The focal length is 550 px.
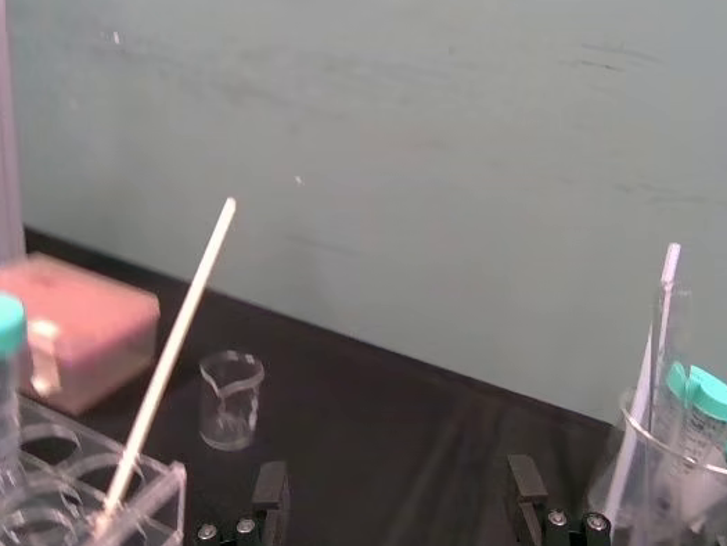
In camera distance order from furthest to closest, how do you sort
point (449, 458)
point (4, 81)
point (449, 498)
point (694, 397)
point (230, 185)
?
point (230, 185)
point (4, 81)
point (449, 458)
point (449, 498)
point (694, 397)

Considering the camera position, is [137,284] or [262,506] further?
[137,284]

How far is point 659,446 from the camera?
0.282 meters

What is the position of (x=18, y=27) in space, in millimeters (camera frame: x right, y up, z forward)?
(-543, 387, 861)

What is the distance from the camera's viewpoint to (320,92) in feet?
2.410

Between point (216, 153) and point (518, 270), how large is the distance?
0.468m

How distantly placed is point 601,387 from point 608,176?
11.16 inches

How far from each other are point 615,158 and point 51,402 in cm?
62.2

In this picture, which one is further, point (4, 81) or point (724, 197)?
point (724, 197)

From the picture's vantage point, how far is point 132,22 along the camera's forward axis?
2.604 ft

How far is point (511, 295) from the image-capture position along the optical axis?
2.410 feet

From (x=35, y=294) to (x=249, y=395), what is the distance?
0.171 m

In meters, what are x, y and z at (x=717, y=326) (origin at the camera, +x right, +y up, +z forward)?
(0.436, -0.066, 0.662)

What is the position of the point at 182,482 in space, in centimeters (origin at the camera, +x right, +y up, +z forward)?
(-7.8, -9.0, 23.2)

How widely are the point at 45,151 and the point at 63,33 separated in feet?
0.646

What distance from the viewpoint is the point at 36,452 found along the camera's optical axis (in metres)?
0.317

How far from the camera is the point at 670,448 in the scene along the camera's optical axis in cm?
28.1

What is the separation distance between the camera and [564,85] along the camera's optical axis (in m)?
0.641

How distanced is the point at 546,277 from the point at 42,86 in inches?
32.89

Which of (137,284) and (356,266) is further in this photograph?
(356,266)

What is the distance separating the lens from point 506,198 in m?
0.699

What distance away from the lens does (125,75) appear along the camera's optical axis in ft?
2.704

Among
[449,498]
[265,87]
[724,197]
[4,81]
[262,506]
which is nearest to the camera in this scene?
[262,506]
